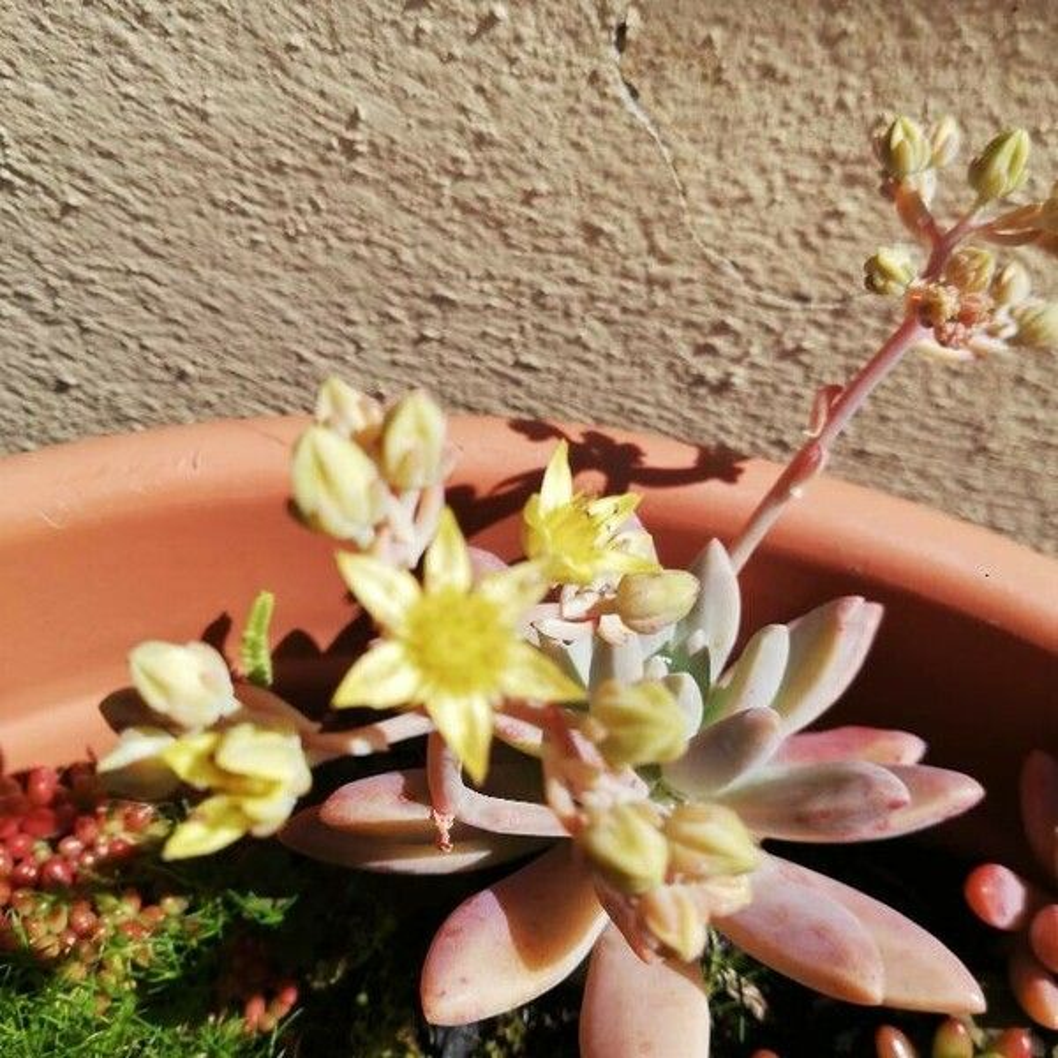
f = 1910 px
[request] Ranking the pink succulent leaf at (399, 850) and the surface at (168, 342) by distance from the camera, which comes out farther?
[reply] The surface at (168, 342), by depth.
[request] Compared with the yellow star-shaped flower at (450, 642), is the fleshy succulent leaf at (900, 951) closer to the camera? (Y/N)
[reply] N.
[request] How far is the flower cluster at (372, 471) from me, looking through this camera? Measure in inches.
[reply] Roughly 6.1 in.
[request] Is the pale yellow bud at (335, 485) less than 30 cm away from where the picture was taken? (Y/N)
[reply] Y.
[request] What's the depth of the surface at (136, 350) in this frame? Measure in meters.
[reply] Depth: 0.236 m.
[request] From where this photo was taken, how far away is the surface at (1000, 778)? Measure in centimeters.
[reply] The surface at (1000, 778) sits about 22.2 cm away.
